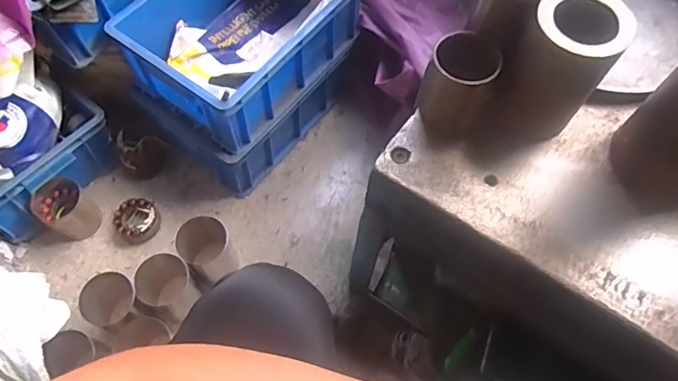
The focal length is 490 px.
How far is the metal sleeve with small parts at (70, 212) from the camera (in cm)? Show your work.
Edges: (41, 186), (91, 236)
Actual size ~ 14.3 cm
Size in pixels = sqrt((91 - 41)**2 + (236 - 186)**2) = 71 px
Depth = focal length * actual size / size in pixels = 490 * 14.3 / 71 = 98.7 cm
